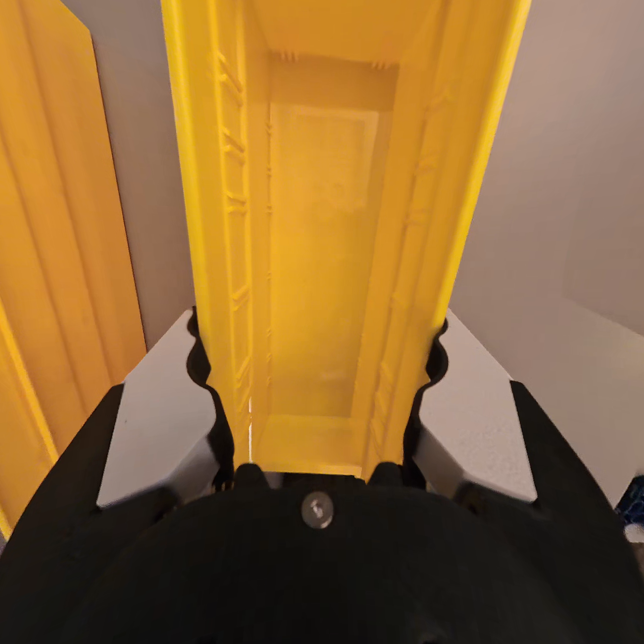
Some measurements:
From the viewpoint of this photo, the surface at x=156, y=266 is 20 cm away.
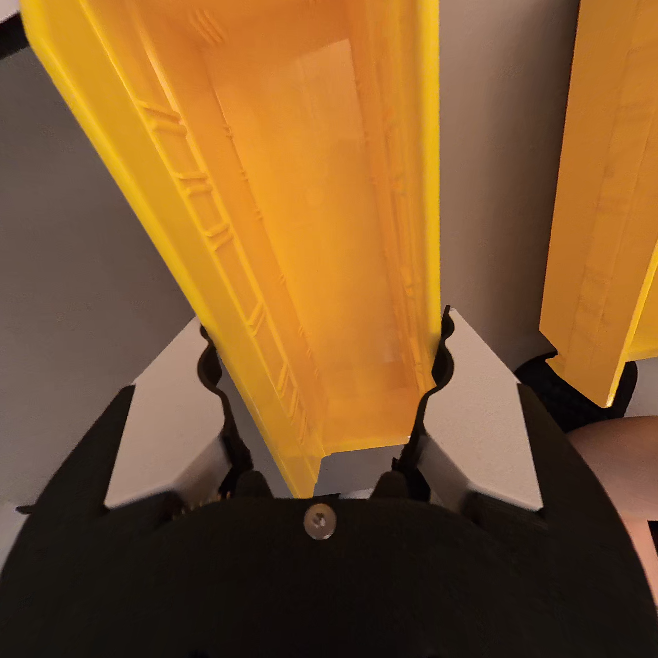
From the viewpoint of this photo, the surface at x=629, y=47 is 14 cm away.
